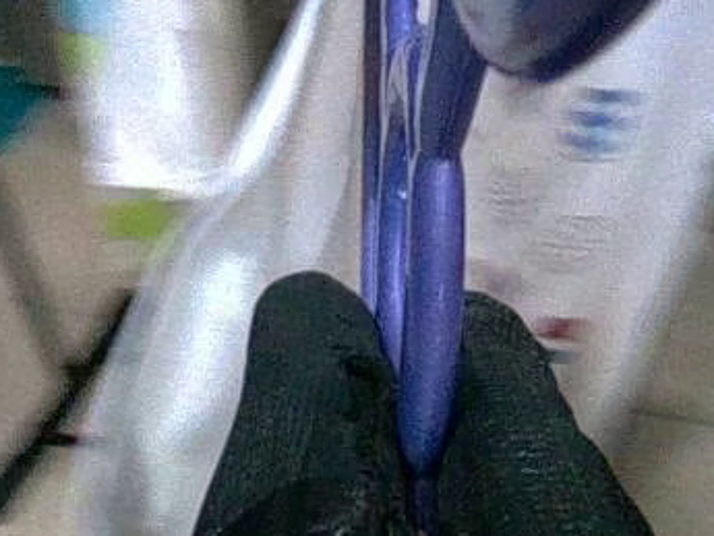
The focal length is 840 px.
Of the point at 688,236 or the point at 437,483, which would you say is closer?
the point at 437,483

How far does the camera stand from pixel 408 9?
12.9 centimetres

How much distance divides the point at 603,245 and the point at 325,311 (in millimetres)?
552

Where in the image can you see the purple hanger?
[408,145]

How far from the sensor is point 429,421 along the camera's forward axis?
71 millimetres

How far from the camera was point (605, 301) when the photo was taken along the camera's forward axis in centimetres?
61.9

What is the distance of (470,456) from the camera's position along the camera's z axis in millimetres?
67

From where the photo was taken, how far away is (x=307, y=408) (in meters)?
0.067

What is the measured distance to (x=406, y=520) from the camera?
0.208 feet

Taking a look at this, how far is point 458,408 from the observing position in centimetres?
7.3

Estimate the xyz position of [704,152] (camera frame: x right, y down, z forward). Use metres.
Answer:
(0.211, -0.071, 0.512)

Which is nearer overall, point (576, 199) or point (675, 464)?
point (576, 199)

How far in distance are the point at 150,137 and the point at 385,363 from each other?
51.2 cm

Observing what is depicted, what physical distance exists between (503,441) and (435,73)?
31mm

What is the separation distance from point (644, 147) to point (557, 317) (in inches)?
6.58

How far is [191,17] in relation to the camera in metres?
0.513

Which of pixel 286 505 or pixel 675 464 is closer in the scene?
pixel 286 505

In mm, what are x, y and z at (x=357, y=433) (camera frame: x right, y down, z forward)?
(0, 13, 65)
